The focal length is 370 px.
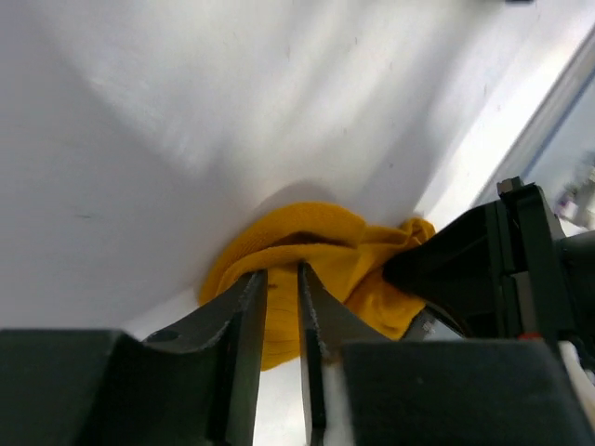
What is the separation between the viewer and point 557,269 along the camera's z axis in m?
0.133

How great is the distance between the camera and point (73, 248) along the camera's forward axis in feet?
0.334

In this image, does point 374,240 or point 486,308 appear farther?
point 374,240

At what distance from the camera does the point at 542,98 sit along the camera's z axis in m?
0.317

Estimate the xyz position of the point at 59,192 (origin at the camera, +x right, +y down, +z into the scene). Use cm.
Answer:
(-6.0, -0.8, 9.2)

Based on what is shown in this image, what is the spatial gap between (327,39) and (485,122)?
18.1cm

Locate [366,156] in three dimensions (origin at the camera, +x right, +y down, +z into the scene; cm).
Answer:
(3.5, -3.4, 17.8)

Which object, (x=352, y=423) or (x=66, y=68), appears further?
(x=66, y=68)

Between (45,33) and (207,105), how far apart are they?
0.042 m

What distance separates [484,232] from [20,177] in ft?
0.644

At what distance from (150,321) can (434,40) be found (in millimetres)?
174

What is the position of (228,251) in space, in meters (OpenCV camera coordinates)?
(-0.026, 0.010, 0.142)

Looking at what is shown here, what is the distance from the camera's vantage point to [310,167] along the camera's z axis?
0.503 ft

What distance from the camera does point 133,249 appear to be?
11.5 cm

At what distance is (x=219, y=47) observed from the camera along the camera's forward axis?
4.02 inches

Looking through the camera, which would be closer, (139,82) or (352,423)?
(352,423)

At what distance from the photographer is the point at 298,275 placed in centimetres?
13.2

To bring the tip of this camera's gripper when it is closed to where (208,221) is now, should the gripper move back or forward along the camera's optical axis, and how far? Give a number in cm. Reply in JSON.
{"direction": "back", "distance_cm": 1.9}

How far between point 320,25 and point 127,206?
8.6 cm

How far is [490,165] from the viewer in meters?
0.310

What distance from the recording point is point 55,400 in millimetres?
31

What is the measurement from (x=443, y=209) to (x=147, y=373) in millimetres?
281

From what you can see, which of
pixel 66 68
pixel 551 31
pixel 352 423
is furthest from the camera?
pixel 551 31

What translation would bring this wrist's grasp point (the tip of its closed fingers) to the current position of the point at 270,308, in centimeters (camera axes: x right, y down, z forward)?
(-0.6, 2.0, 1.8)

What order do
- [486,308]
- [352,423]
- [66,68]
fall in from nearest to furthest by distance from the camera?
[352,423], [66,68], [486,308]

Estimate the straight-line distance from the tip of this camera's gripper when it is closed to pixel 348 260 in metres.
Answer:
0.051

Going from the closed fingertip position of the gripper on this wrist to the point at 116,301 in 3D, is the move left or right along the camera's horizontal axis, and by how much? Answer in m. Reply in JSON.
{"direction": "left", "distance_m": 0.054}
